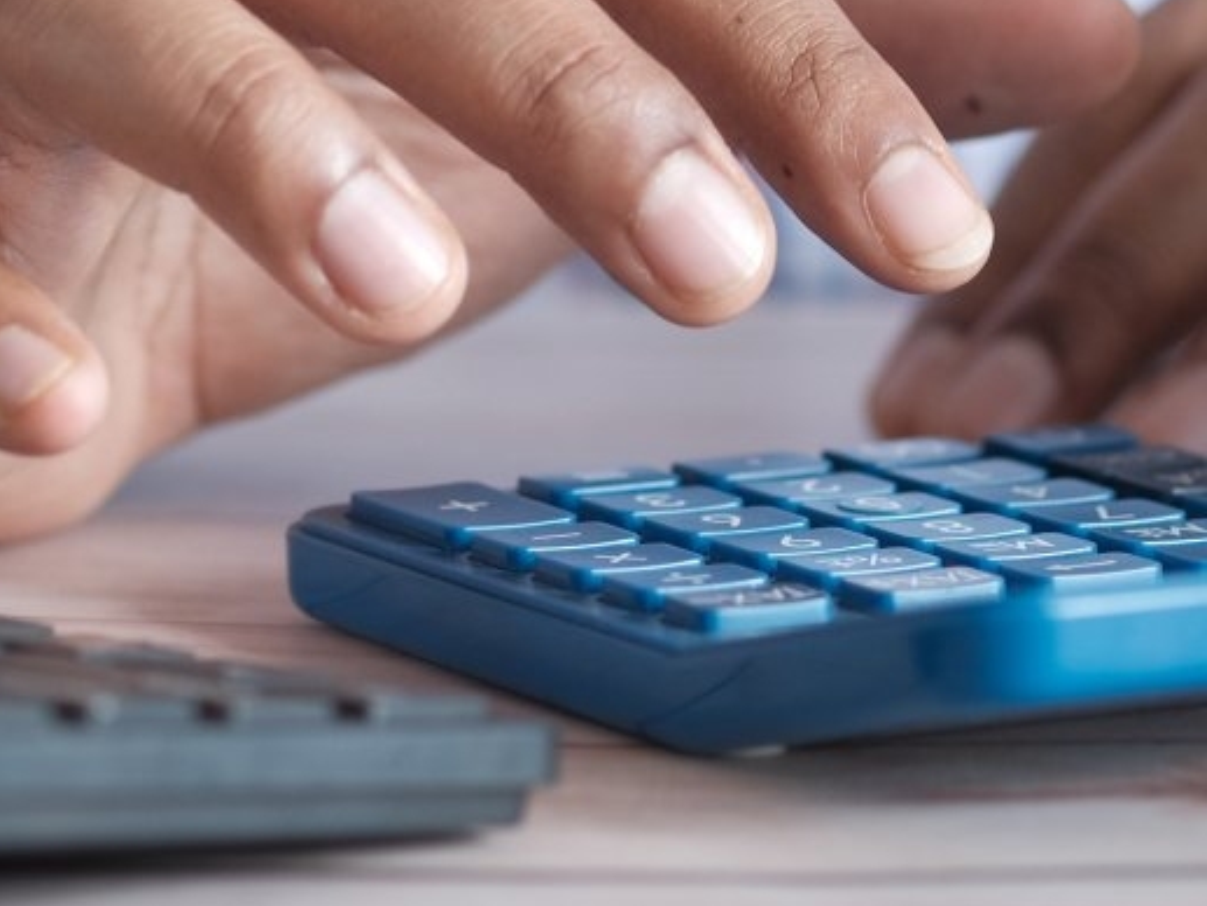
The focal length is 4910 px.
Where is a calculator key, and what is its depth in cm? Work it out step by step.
Location: (451, 510)
Opposite edges: (349, 507), (566, 512)
Apparent size = √((566 − 349)² + (512 − 507)²) = 217 px
Physical size ≈ 2.3 cm
Distance from the camera = focal length × physical size ÷ apparent size = 4910 × 2.3 ÷ 217 = 52.0 cm
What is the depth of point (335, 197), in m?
0.49
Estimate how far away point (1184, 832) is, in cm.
44.1
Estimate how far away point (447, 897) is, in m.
0.42
